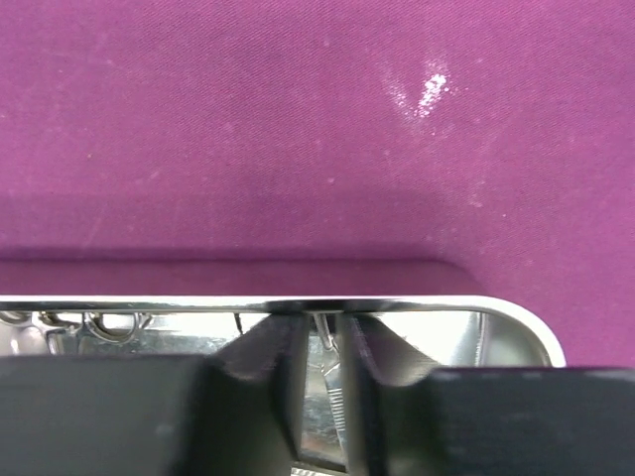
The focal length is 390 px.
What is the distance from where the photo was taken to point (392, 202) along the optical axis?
139 millimetres

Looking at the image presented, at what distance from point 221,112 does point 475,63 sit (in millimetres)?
84

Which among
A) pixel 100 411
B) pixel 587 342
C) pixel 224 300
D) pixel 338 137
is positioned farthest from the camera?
pixel 587 342

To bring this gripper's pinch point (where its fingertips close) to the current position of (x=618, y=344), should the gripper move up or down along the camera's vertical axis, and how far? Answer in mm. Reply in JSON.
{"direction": "down", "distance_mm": 22}

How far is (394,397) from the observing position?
0.045m

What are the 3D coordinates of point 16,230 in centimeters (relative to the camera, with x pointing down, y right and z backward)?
(-0.5, -12.0, -14.9)

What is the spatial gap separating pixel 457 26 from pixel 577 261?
0.093 metres

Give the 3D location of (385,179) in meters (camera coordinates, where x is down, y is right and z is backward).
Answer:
(-0.022, 0.021, -0.136)

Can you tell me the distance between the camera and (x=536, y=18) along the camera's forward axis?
11.8 centimetres

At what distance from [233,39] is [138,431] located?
124mm

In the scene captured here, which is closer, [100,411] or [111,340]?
[100,411]

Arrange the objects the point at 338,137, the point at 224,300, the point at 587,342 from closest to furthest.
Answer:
the point at 224,300 < the point at 338,137 < the point at 587,342

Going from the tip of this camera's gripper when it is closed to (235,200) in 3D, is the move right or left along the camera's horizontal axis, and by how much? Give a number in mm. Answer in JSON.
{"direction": "left", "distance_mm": 31}

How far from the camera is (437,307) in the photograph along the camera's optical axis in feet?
0.357

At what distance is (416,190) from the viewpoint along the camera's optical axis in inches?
5.38

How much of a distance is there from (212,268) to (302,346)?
0.050 metres

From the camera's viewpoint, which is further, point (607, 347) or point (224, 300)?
point (607, 347)

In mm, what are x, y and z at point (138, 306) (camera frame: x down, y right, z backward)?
(18, -54, -113)

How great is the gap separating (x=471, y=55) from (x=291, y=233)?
84 millimetres

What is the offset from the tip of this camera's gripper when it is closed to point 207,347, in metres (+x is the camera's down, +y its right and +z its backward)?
(0.022, -0.044, -0.002)

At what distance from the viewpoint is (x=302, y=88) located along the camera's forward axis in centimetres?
12.7

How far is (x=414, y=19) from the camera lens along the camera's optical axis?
119mm

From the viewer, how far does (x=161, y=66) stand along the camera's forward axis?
12.7cm

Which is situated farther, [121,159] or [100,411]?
[121,159]

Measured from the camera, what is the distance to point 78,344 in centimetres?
14.9

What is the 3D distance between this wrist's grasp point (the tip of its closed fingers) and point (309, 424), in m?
0.058

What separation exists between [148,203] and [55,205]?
0.036 meters
